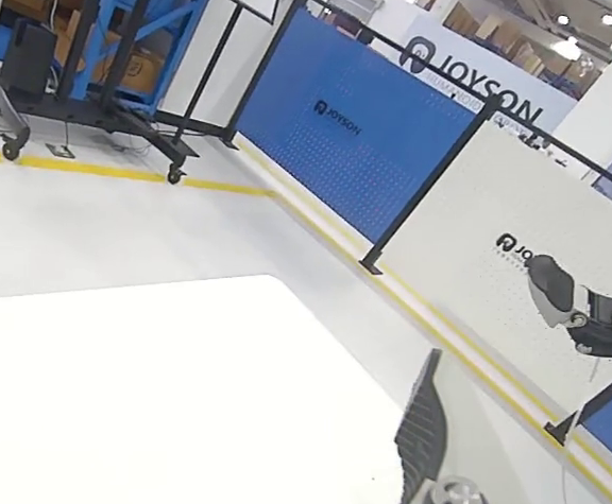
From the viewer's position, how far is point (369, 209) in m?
3.375

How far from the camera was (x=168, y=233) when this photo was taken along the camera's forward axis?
7.466 ft

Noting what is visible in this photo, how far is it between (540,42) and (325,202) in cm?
396.7

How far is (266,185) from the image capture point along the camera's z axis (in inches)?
141.67

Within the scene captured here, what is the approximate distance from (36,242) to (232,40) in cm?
215.0

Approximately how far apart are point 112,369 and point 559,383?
2.949 meters

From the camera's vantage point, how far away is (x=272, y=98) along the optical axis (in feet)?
11.944

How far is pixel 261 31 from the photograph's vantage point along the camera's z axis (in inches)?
136.72

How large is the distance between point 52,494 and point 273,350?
0.375 m

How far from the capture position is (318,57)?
3482mm

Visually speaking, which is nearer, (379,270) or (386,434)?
(386,434)

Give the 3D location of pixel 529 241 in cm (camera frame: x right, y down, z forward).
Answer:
(112.6, -4.0, 294.3)

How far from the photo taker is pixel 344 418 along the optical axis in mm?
644

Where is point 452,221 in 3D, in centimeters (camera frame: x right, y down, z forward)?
(79.6, -15.9, 314.6)

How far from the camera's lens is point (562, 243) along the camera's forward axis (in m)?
2.870

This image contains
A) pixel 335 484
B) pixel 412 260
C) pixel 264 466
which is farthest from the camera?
pixel 412 260

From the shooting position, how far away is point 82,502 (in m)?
0.330

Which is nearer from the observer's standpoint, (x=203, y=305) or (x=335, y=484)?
(x=335, y=484)

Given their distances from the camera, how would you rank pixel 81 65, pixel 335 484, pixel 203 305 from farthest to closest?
pixel 81 65 → pixel 203 305 → pixel 335 484

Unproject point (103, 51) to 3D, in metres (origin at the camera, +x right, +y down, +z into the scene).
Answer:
(-1.078, -1.097, 2.736)

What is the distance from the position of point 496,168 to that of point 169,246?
182.1cm

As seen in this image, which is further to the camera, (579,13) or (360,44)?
(579,13)

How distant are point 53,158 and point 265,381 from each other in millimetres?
2033
